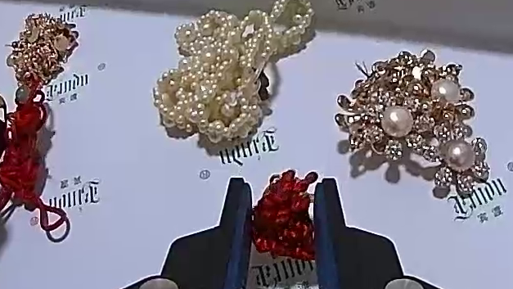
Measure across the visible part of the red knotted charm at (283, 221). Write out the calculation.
Actual size ≈ 2.2 cm
Opposite edges: (282, 256), (286, 171)
Size in the image = √((286 − 282)² + (256 − 171)²) = 85 px
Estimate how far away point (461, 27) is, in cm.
17.1
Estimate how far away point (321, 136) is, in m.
0.156
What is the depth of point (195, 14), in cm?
19.6
